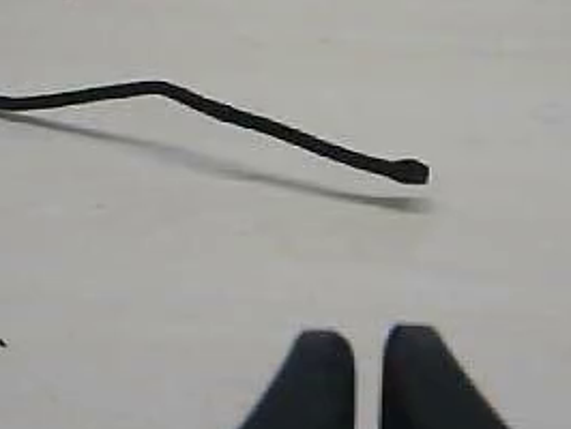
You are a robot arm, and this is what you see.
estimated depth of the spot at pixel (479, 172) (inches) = 18.9
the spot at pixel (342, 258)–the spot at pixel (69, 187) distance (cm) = 12.2
